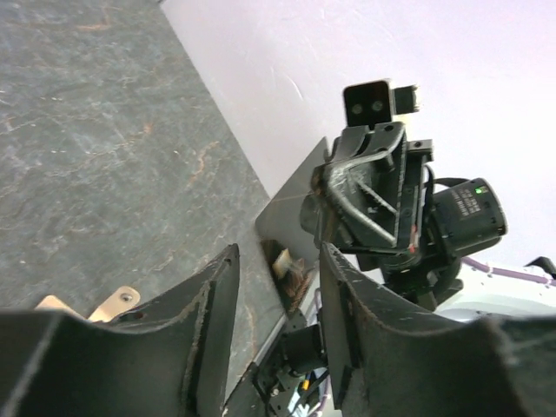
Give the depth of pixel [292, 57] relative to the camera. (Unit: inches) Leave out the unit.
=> 28.2
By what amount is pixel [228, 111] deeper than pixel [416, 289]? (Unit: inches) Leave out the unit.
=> 17.7
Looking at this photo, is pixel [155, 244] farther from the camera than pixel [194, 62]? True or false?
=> False.
